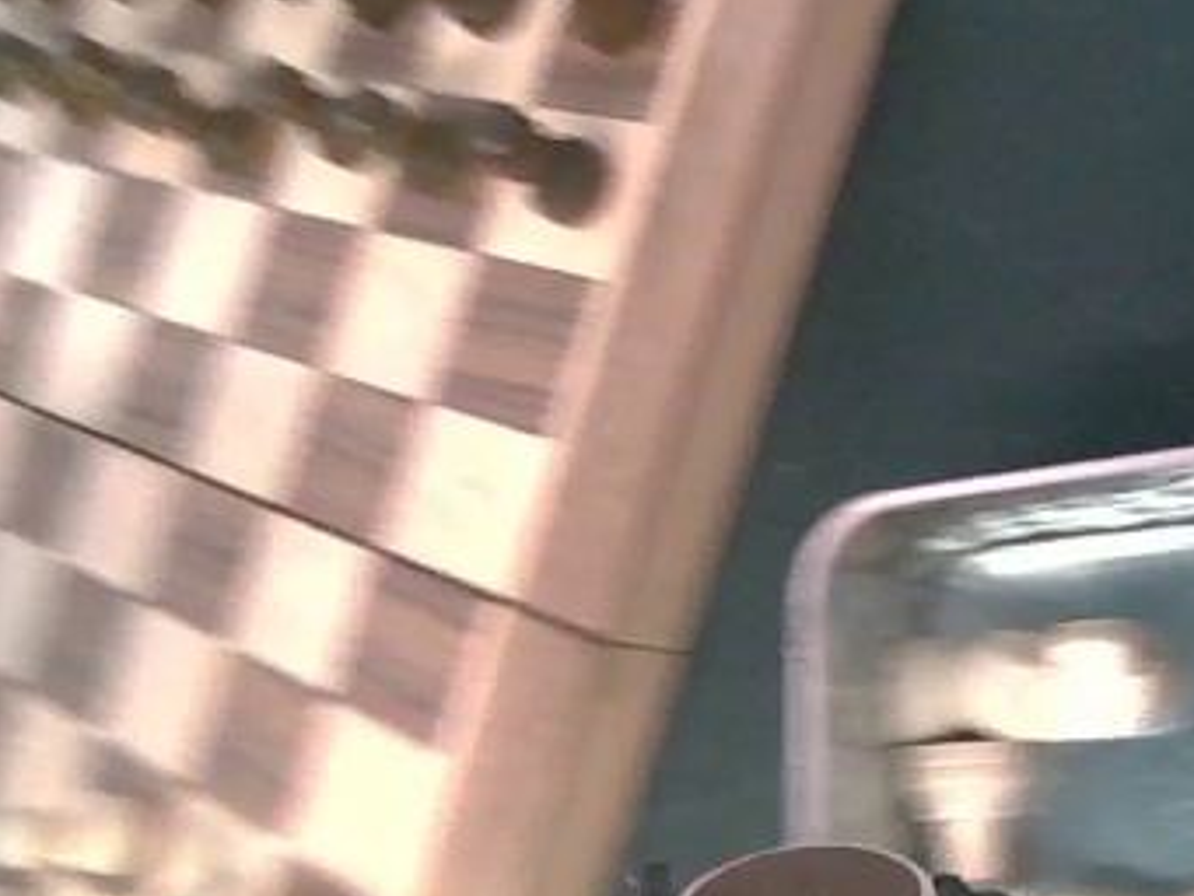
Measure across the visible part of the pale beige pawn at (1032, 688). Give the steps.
Actual span: about 1.6 cm
Edge pixels: (1032, 631), (1032, 740)
Apparent span = 740 - 631 = 109 px
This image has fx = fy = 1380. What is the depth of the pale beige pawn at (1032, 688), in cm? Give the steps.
Depth = focal length * actual span / apparent span = 1380 * 1.6 / 109 = 20.3 cm
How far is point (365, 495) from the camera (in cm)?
25.9
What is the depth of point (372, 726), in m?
0.249
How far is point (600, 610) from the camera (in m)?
0.229
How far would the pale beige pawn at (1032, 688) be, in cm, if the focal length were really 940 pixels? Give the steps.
Depth = focal length * actual span / apparent span = 940 * 1.6 / 109 = 13.8 cm
